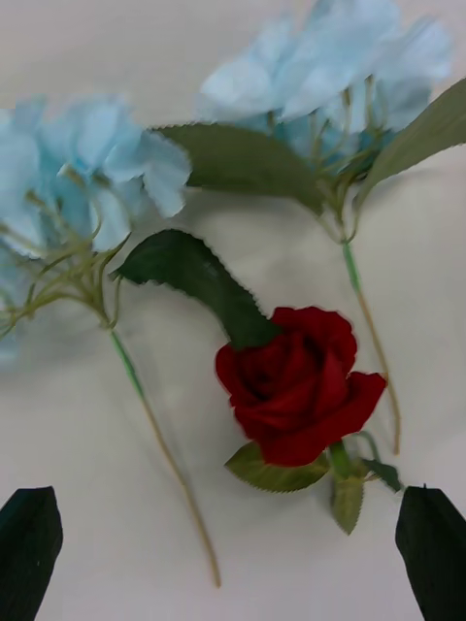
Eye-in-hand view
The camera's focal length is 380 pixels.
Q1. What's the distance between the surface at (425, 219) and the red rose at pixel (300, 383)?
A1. About 0.177 m

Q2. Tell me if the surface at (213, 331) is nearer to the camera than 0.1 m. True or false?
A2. False

